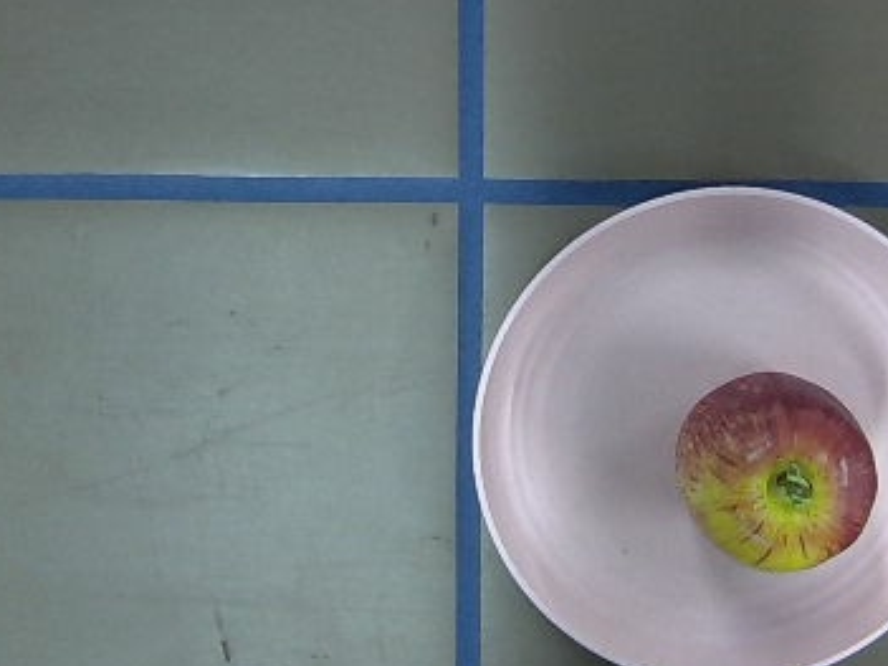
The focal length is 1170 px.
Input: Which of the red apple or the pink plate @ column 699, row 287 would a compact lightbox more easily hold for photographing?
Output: The red apple
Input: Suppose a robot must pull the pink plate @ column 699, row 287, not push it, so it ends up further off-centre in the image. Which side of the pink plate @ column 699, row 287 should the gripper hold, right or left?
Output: Right
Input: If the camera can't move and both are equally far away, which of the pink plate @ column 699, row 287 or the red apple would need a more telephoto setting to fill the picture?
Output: The red apple
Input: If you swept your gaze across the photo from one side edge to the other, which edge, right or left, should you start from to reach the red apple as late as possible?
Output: Left
